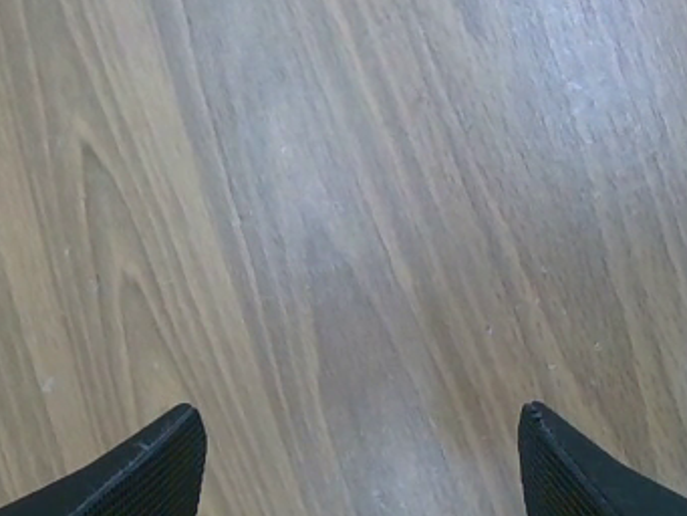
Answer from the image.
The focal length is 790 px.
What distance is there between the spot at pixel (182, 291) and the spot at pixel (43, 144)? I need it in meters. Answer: 0.071 m
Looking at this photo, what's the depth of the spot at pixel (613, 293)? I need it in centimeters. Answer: 20.9 cm
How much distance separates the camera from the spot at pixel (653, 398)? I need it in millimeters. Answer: 204 mm
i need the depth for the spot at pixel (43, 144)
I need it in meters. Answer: 0.270 m
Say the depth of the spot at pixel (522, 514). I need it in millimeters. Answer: 214 mm
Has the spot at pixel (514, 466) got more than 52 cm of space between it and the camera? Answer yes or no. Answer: No
